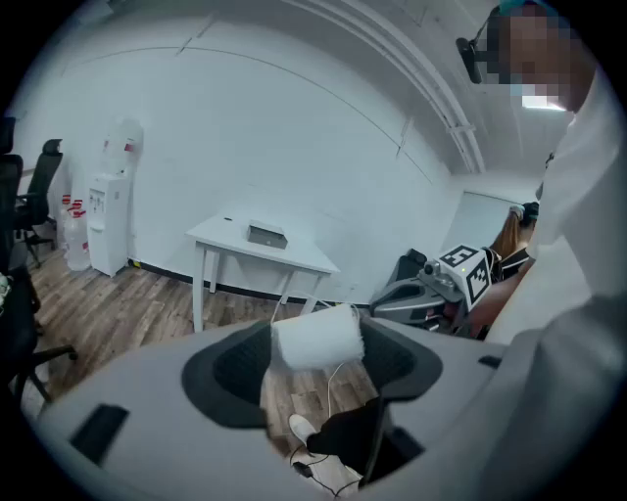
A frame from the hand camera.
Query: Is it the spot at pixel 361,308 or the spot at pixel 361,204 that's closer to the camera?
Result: The spot at pixel 361,204.
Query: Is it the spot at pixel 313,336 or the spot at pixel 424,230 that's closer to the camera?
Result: The spot at pixel 313,336.
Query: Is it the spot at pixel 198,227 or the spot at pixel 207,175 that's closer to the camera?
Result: The spot at pixel 198,227.
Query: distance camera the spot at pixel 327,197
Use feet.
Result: 4.3 feet.
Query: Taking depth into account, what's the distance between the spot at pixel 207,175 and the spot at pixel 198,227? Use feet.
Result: 1.7 feet.
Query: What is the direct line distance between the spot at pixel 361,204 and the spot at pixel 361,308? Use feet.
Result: 5.0 feet.
